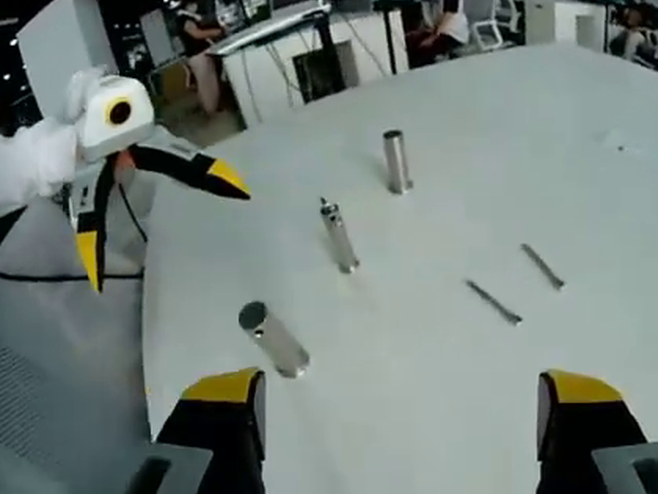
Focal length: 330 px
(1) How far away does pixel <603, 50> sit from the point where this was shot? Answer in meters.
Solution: Approx. 2.216m
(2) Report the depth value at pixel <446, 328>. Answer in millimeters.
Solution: Approx. 214mm
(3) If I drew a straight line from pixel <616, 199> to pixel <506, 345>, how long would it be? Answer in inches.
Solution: Approx. 8.2in
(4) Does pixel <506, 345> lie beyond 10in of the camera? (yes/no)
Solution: No
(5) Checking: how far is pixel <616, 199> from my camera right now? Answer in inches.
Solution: Approx. 9.5in
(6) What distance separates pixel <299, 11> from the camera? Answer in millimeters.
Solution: Approx. 619mm
